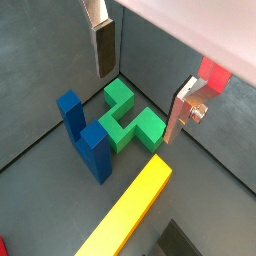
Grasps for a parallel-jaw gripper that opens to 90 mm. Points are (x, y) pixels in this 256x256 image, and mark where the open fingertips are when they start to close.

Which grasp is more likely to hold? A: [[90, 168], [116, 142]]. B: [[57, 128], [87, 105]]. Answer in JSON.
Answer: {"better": "B", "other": "off_balance"}

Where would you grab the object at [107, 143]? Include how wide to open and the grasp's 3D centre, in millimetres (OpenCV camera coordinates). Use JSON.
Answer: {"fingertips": [[62, 129], [89, 114]], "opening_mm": 50, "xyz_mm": [-87, -9, 278]}

